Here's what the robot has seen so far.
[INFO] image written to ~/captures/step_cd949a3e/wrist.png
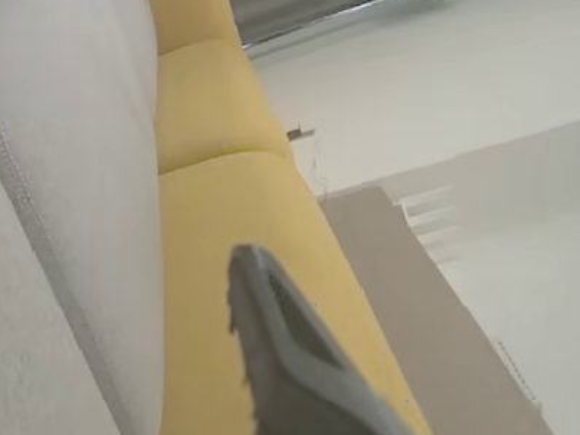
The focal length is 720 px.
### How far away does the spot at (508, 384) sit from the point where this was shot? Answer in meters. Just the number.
1.4

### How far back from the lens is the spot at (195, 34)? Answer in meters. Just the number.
2.7

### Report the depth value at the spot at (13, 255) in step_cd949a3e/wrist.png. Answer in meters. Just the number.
0.5

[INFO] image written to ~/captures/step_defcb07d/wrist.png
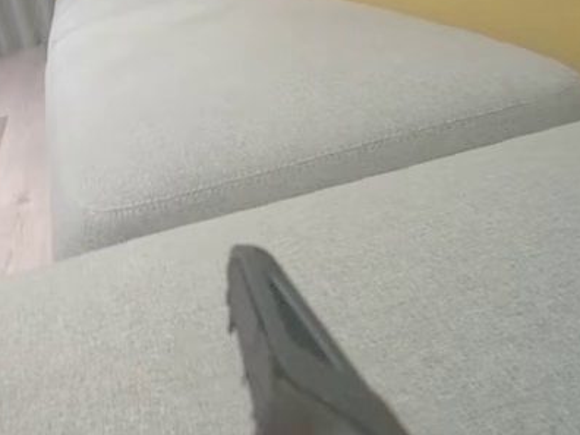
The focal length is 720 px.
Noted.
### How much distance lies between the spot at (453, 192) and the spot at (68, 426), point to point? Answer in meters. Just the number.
0.3

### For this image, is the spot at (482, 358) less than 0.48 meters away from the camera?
yes

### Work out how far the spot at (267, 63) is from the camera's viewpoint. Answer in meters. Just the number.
0.9

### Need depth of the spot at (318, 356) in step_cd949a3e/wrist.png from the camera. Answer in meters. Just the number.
0.1

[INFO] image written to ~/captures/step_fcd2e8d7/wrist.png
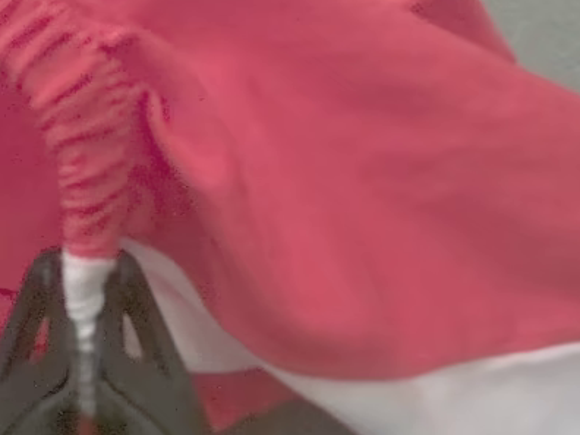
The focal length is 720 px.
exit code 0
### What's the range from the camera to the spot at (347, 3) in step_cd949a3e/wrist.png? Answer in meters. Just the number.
3.8

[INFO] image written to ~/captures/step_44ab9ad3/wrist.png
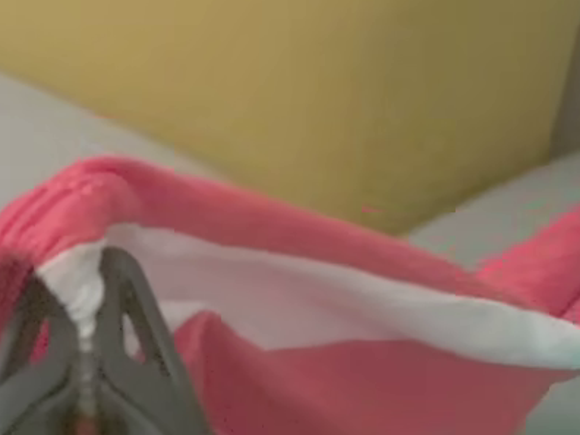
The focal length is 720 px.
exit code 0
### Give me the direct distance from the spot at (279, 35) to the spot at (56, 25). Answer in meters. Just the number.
0.4

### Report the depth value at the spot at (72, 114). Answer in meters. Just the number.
0.7

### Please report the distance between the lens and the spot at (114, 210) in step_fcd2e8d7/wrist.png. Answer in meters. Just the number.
0.1

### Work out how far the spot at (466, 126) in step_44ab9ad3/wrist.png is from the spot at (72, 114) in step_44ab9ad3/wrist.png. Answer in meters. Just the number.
0.4

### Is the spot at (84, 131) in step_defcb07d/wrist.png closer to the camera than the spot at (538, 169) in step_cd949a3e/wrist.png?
yes

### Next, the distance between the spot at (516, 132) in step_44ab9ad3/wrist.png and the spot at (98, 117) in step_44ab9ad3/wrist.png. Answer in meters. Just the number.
0.4

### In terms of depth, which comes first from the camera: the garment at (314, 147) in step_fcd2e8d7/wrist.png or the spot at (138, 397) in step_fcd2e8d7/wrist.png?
spot at (138, 397) in step_fcd2e8d7/wrist.png

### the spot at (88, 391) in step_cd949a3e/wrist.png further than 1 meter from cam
no

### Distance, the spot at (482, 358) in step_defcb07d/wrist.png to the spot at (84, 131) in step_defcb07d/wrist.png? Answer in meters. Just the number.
0.6

